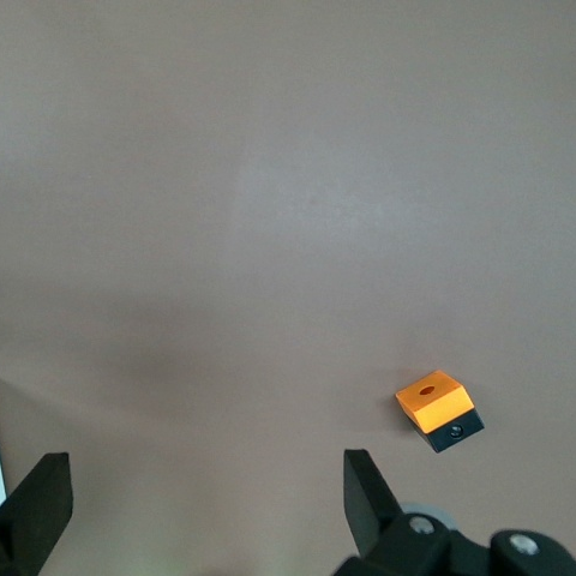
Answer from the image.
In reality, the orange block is 77 mm wide.
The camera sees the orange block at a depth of 588 mm.
